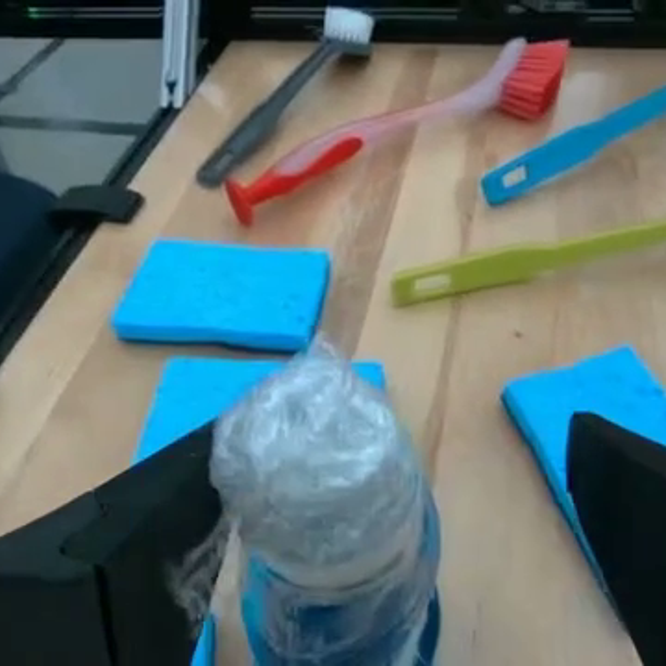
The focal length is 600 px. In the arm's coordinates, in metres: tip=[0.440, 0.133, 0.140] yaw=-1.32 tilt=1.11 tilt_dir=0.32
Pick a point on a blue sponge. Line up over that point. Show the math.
Blue sponge: pixel (228, 295)
Where the gripper would land: (397, 437)
Gap right in the picture ≈ -0.084 m
Gap up in the picture ≈ 0.165 m
Picture right, in the arm's axes = (cos(yaw), sin(yaw)) = (cos(-1.32), sin(-1.32)) = (0.248, -0.969)
Picture up, in the arm's axes = (-sin(yaw), cos(yaw)) = (0.969, 0.248)
Move = gap right * picture right + gap up * picture up = -0.084 * (0.248, -0.969) + 0.165 * (0.969, 0.248) = (0.139, 0.122) m
Goal = tip + move = (0.440, 0.133) + (0.139, 0.122) = (0.579, 0.255) m
Length of the move = sqrt(0.139^2 + 0.122^2) = 0.185 m
Already lined up (within 0.02 m)? 0.185 >= 0.02, so no
